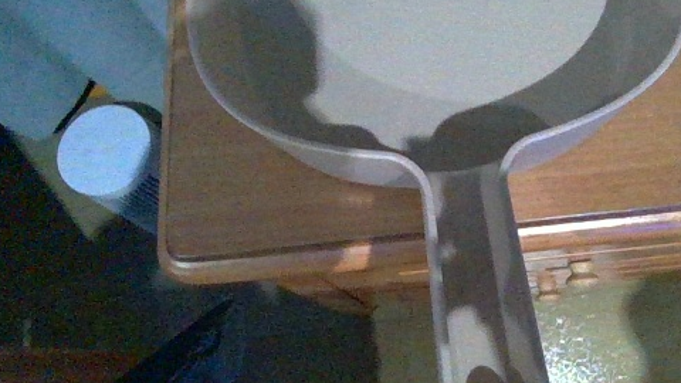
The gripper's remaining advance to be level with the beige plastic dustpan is 0.214 m.
